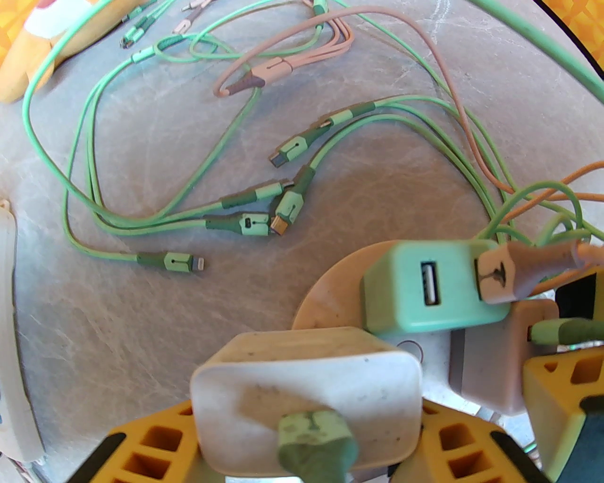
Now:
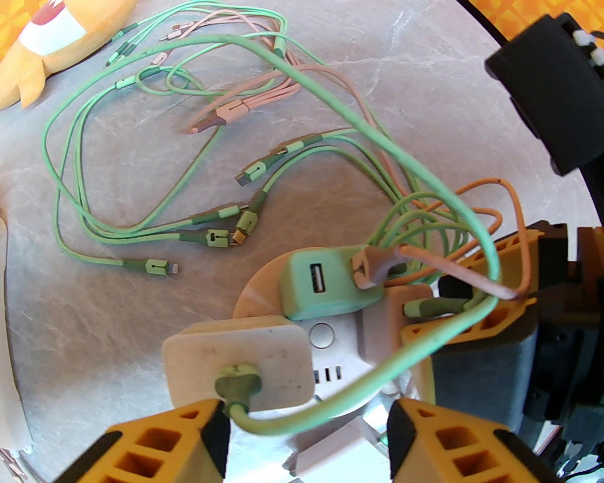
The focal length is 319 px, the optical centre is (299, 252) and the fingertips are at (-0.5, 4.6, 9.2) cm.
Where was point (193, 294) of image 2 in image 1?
[224, 295]
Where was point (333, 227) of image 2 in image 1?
[403, 209]
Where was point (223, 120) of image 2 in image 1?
[261, 81]
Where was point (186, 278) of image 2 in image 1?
[215, 275]
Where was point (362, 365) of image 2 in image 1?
[451, 397]
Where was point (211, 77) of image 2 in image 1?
[242, 41]
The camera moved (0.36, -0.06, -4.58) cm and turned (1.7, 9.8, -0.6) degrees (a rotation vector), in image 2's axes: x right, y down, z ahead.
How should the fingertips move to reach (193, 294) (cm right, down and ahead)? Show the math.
Same point in image 1: (224, 295)
Lens distortion: small, but the point shifts too little to triangulate reliably
Depth ≈ 19.0 cm
Right of the camera ≈ -6.6 cm
Down from the camera ≈ 2.6 cm
Offset = (right, down, depth) - fingertips = (-6.6, 2.6, 19.0) - (-0.5, 4.6, 9.2) = (-6.1, -2.0, 9.8) cm
Between the fingers? no
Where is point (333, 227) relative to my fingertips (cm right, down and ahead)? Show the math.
Same point in image 1: (403, 209)
Lens distortion: small, but the point shifts too little to triangulate reliably
Depth ≈ 21.5 cm
Right of the camera = (x - centre x) × depth / focal length = (333 - 299) × 21.5 / 319 = 2.3 cm
Down from the camera = (y - centre y) × depth / focal length = (227 - 252) × 21.5 / 319 = -1.7 cm
Offset = (right, down, depth) - fingertips = (2.3, -1.7, 21.5) - (-0.5, 4.6, 9.2) = (2.8, -6.3, 12.3) cm
Between the fingers? no
